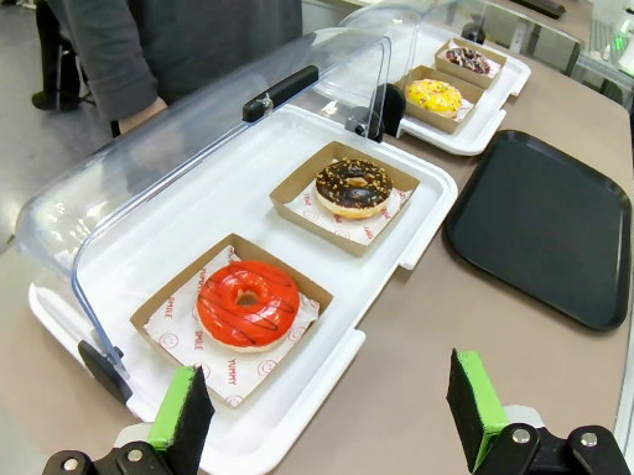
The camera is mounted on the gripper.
Does the red-iced donut at <248, 303> appear closer to the camera than the chocolate donut at <353, 182> in this picture? Return a boolean. True
Does pixel <384, 389> appear closer to the camera than pixel <93, 359> in this picture? Return a boolean. False
Does pixel <136, 443> appear closer to the camera than pixel <126, 163> in this picture? Return a boolean. True
Does pixel <40, 403> appear closer to the camera than pixel <590, 434> in this picture? Return a boolean. False
How far does the camera sit from pixel <565, 304>? 48.0 cm.
